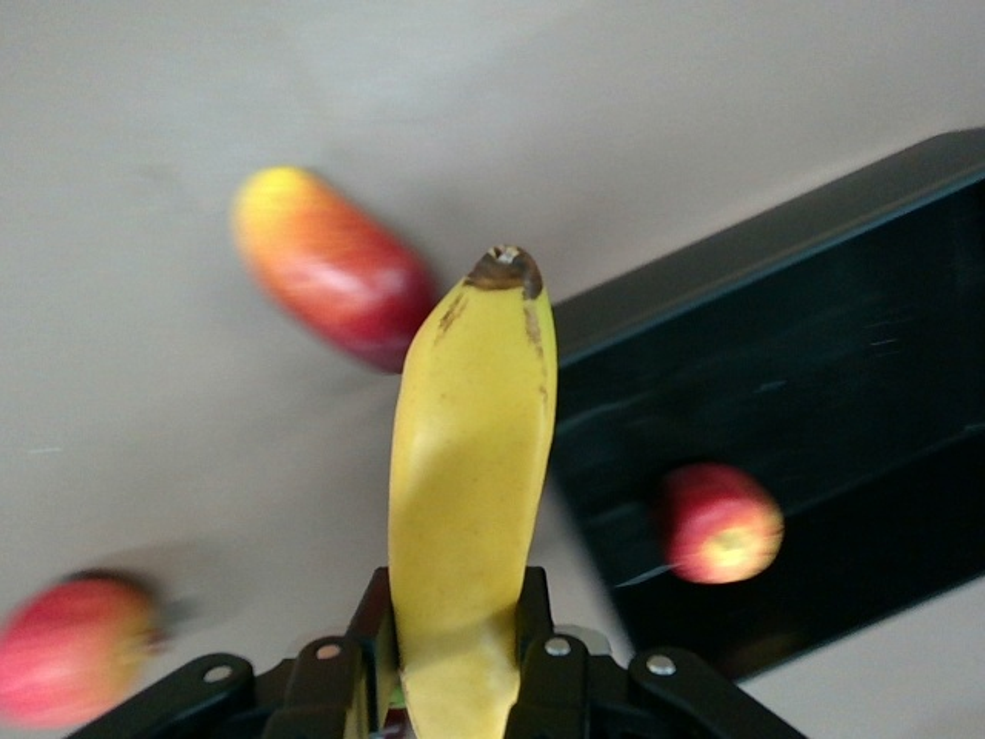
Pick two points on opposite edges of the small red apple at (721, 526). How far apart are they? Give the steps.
Physical span ≈ 7.4 cm
Edge pixels: (721, 464), (721, 584)
Span in the image = 584 - 464 = 120 px
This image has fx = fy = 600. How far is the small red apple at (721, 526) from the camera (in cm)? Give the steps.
Depth = focal length × physical span / span in the image = 600 × 7.4 / 120 = 37.0 cm
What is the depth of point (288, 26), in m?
0.286
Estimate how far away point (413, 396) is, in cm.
12.5
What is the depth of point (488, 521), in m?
0.128
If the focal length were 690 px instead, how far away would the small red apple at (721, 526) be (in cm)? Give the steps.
Depth = focal length × physical span / span in the image = 690 × 7.4 / 120 = 42.5 cm
